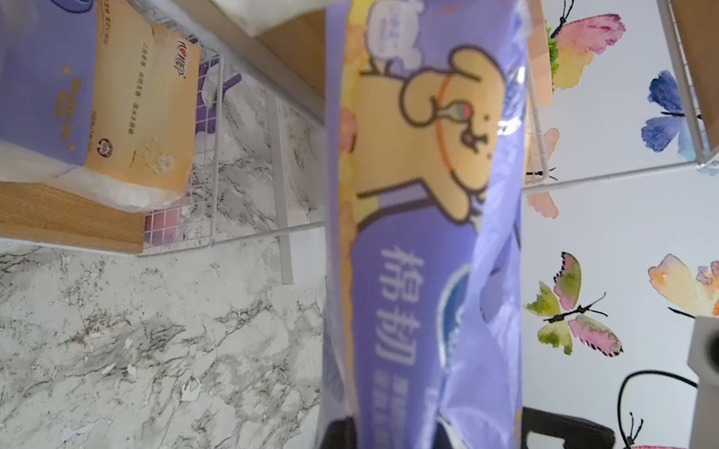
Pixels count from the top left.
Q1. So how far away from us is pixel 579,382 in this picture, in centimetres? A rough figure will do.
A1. 62 cm

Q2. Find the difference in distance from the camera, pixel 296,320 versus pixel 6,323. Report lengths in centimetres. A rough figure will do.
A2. 32 cm

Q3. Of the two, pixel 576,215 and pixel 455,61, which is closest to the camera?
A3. Pixel 455,61

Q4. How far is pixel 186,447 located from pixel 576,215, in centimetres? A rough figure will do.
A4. 55 cm

